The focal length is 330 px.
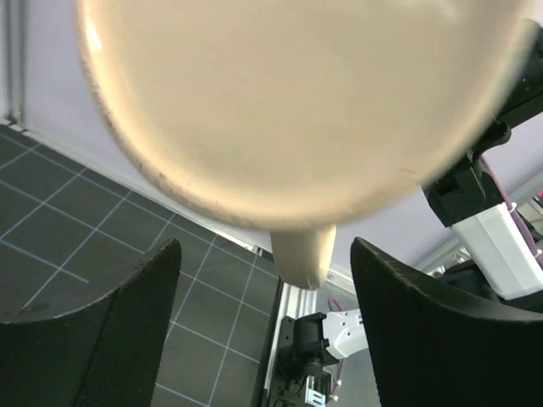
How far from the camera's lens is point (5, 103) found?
731 millimetres

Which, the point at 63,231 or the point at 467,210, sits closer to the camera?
the point at 467,210

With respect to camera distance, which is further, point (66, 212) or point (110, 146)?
point (110, 146)

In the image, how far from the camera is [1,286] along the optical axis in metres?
0.510

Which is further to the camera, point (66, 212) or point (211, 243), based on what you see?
point (211, 243)

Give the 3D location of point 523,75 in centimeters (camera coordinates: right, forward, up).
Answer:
(18.3, 24.1, 9.5)

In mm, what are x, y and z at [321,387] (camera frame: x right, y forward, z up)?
(96, 652, -358)

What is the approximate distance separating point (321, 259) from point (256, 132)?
0.075 m

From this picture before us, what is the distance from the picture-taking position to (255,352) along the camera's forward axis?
2.099 feet

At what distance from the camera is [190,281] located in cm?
67.6

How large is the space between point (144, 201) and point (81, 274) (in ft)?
0.738

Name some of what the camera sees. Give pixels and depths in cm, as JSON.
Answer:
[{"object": "handle", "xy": [301, 253], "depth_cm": 11.4}]

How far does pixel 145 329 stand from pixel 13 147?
30.84 inches

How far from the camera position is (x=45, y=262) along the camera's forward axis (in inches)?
22.27

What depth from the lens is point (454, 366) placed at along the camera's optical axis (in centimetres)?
6.6

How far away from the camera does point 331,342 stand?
0.538 m

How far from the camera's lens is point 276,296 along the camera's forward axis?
0.755 meters

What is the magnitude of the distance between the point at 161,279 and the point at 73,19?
2.328 feet
